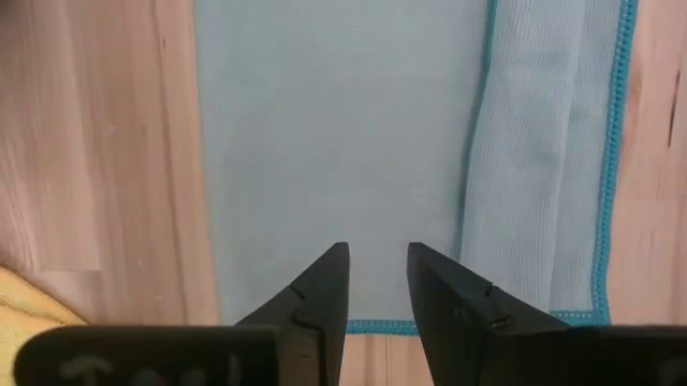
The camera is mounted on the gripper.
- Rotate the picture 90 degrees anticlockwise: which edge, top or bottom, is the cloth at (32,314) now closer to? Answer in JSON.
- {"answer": "bottom"}
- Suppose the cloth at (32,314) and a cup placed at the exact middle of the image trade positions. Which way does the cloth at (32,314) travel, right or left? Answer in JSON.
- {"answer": "right"}
